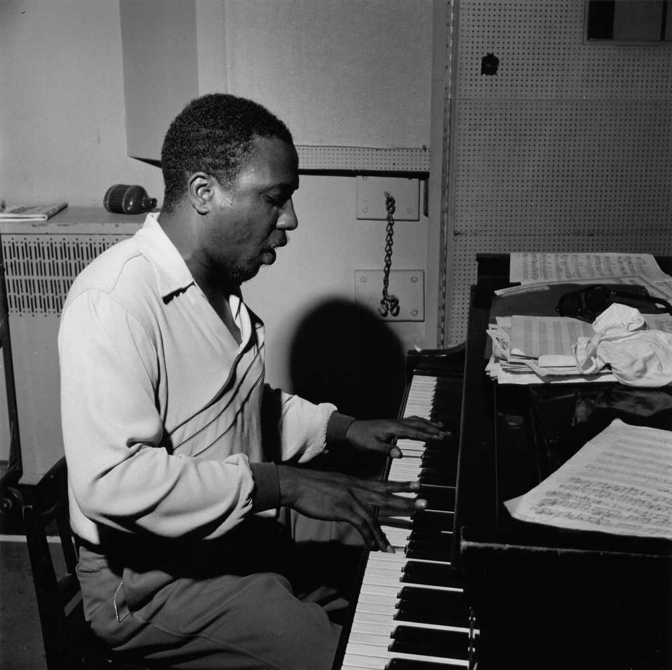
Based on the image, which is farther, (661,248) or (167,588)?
(661,248)

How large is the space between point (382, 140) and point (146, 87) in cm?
96

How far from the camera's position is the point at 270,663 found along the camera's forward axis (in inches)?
47.5

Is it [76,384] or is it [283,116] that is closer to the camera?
[76,384]

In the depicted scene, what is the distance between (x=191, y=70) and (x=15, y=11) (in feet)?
2.91

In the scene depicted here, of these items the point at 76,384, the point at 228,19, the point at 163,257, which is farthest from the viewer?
the point at 228,19

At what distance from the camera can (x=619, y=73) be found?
243 centimetres

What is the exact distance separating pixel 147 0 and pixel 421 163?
47.8 inches

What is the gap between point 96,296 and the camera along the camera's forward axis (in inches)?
46.7

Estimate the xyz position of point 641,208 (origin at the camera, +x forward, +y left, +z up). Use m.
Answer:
(2.54, -1.06, 0.44)

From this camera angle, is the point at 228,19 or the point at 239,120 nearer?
the point at 239,120

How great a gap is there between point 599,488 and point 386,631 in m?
0.41

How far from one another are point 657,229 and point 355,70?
1.21m

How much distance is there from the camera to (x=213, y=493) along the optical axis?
46.3 inches

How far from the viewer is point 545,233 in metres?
2.58

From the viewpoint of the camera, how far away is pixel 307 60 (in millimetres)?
2592

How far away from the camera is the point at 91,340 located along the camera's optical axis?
3.75 feet

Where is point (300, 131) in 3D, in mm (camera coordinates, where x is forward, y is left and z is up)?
(2656, 128, 740)

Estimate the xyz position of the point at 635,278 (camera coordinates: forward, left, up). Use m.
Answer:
(1.70, -0.70, 0.13)

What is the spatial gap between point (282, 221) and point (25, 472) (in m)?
2.11

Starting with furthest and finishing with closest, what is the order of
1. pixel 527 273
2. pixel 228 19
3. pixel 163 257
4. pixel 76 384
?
1. pixel 228 19
2. pixel 527 273
3. pixel 163 257
4. pixel 76 384

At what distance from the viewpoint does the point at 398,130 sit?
8.70 ft

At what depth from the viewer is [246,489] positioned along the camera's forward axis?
3.94 ft
